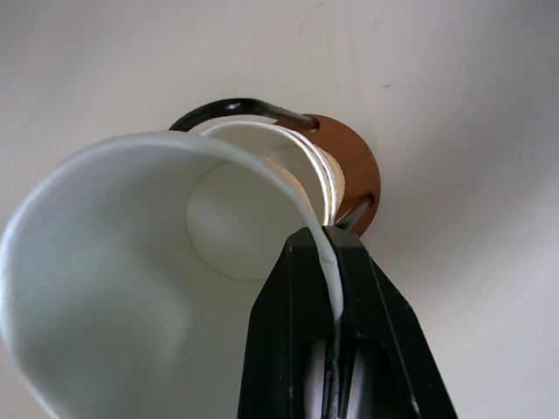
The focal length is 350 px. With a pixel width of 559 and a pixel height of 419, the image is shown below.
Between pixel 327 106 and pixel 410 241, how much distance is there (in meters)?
0.127

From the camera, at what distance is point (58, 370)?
0.079 metres

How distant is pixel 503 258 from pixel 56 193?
0.292 m

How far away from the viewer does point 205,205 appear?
0.140m

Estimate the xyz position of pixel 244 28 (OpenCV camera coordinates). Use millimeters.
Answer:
(-28, -150, 279)

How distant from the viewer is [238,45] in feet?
0.932

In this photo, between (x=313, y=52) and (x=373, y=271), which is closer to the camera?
(x=373, y=271)

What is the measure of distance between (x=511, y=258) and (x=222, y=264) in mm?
230

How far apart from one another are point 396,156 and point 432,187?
0.036 meters

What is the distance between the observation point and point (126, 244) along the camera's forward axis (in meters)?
0.109

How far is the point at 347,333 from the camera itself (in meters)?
0.060

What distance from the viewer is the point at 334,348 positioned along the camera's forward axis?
2.39 inches

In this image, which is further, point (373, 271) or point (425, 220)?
point (425, 220)

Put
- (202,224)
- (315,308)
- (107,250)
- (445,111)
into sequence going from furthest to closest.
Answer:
1. (445,111)
2. (202,224)
3. (107,250)
4. (315,308)

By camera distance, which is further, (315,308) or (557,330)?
(557,330)

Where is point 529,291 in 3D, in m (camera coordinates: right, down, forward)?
(0.192, 0.062, 0.261)

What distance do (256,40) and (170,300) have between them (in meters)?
0.232

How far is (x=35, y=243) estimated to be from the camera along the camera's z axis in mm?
73

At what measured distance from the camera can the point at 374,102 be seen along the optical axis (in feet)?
0.863

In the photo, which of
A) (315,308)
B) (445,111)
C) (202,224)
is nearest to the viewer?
(315,308)

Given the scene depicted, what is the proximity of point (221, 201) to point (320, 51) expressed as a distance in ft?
0.605

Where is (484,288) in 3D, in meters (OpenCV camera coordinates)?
(0.162, 0.061, 0.269)

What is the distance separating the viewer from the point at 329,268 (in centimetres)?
6.8
